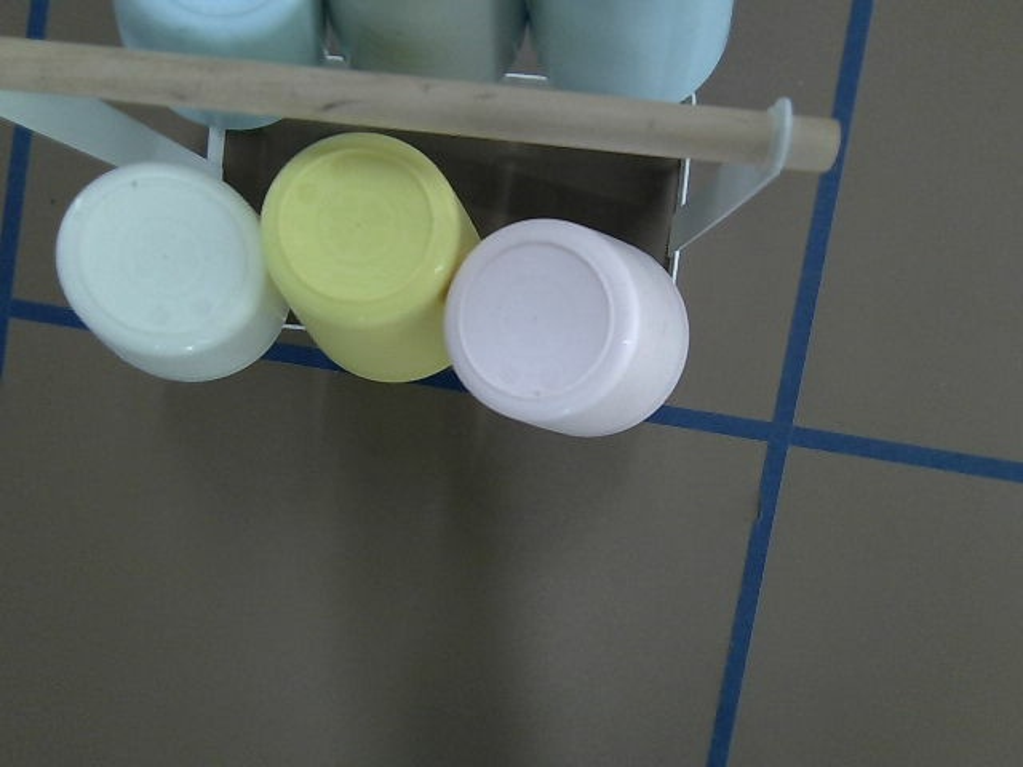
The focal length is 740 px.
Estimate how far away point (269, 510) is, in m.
0.377
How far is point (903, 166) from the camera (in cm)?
35.3
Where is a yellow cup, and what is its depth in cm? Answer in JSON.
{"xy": [368, 227], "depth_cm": 20.6}
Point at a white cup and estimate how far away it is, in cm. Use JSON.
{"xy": [566, 323], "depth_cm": 20.2}
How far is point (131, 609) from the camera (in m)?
0.383
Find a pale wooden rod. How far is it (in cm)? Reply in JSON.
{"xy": [368, 99], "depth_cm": 19.0}
